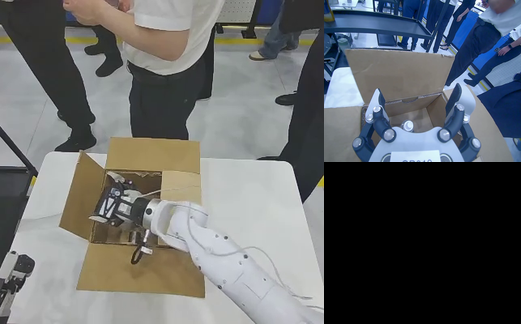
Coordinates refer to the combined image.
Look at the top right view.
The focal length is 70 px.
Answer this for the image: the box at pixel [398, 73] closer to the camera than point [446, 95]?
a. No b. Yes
b
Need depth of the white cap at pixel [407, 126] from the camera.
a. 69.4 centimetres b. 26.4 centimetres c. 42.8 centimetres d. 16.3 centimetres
d
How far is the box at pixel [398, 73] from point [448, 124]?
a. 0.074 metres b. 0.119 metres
b
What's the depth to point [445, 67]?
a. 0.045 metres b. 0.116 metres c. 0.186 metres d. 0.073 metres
c
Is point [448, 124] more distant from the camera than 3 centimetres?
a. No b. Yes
b
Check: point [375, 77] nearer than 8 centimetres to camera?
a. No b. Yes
a
